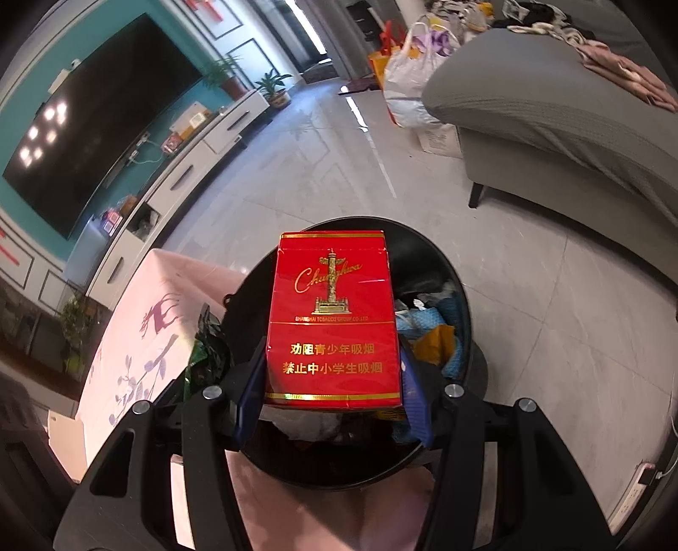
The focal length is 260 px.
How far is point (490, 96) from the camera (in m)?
0.312
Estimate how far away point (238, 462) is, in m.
0.166
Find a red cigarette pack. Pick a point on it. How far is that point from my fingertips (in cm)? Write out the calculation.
Where the fingertips would meet: pixel (337, 347), depth ≈ 12.9 cm
Red cigarette pack: pixel (333, 339), depth ≈ 10.6 cm
Forward = object depth - fingertip depth = 10.6 - 12.9 = -2.3 cm
Right of the fingertips ≈ -0.2 cm
Down from the fingertips ≈ -1.0 cm
Total distance = sqrt(forward^2 + right^2 + down^2) = sqrt((-2.3)^2 + (-0.2)^2 + (-1.0)^2) = 2.5 cm
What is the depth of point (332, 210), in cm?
92.4
